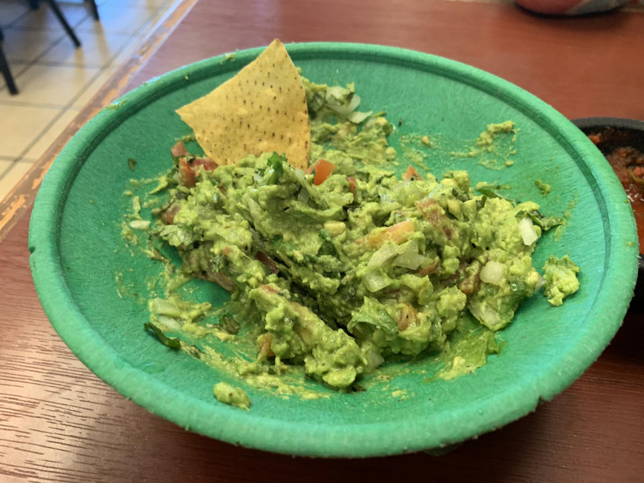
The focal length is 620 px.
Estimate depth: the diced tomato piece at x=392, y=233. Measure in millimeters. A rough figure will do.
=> approximately 231 mm
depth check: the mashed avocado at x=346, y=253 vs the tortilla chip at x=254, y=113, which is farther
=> the tortilla chip
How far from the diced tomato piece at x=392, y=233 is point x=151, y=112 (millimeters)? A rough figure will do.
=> approximately 124 mm
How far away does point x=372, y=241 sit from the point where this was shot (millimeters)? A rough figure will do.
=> approximately 233 mm
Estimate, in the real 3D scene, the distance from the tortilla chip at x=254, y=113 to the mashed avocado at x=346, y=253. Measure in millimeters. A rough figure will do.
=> approximately 91 mm
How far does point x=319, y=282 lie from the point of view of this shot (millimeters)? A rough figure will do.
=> approximately 227 mm
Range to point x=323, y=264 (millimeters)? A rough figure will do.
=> approximately 229 mm
